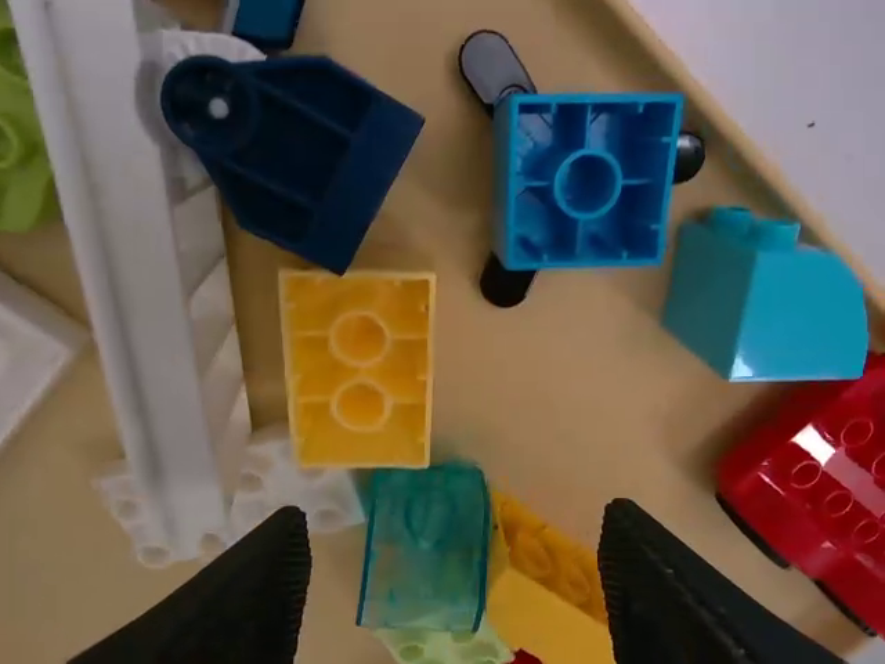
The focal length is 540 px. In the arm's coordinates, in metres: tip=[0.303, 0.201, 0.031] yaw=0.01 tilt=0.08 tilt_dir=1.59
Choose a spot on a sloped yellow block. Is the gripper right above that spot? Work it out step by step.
Sloped yellow block: at (357, 328)
Where the gripper would land: (456, 384)
Offset right in the image ≈ -0.022 m
Offset up in the image ≈ 0.025 m
Image right, in the arm's axes = (cos(yaw), sin(yaw)) = (cos(0.01), sin(0.01)) = (1.000, 0.010)
Image up, in the arm's axes = (-sin(yaw), cos(yaw)) = (-0.010, 1.000)
Move = offset right × image right + offset up × image up = -0.022 × (1.000, 0.010) + 0.025 × (-0.010, 1.000) = (-0.022, 0.025) m
New position = tip + move = (0.303, 0.201) + (-0.022, 0.025) = (0.281, 0.226) m
Length of the move = √((-0.022)² + 0.025²) = 0.033 m
Lined up (within 0.02 m)? 0.033 ≥ 0.02, so no
